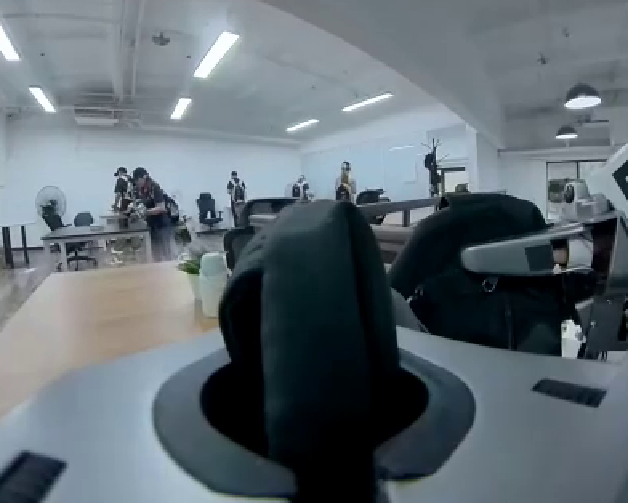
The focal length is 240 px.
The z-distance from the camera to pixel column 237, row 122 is 5.50 m.
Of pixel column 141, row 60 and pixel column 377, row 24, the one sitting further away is pixel column 141, row 60.
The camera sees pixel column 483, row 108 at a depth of 3.08 m.
